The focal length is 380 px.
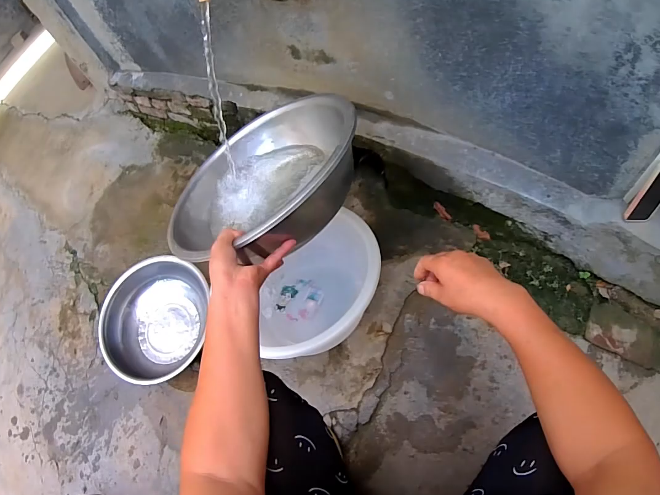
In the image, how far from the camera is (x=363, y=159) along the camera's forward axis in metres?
1.04

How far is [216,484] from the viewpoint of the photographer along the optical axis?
301mm

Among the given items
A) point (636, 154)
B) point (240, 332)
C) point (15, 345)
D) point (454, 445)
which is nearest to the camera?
point (240, 332)

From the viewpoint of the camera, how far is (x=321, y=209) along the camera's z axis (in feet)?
1.85

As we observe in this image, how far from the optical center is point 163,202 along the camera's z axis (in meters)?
1.20

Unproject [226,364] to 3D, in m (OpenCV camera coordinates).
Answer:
(-0.110, 0.121, 0.377)

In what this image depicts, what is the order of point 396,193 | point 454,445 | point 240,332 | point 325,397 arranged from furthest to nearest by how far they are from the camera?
point 396,193
point 325,397
point 454,445
point 240,332

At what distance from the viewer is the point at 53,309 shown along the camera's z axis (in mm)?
1123

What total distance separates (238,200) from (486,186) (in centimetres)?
53.0

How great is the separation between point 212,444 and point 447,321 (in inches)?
24.64

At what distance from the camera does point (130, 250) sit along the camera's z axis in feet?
3.77

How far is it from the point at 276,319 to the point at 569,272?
2.480 ft

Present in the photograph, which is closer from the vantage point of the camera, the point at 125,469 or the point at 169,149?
the point at 125,469

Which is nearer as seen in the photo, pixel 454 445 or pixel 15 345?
pixel 454 445

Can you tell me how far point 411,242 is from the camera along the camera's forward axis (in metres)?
0.93

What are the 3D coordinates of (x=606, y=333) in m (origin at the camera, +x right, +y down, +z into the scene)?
(0.661, 0.189, 0.714)

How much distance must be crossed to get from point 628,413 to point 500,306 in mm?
175

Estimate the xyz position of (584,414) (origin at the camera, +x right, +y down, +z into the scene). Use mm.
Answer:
(229, 145, 261)

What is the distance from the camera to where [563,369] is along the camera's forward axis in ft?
0.96

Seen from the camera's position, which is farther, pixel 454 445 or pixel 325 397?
pixel 325 397

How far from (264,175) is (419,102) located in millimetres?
358

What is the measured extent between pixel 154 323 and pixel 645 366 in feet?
4.37

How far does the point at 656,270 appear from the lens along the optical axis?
2.050 feet
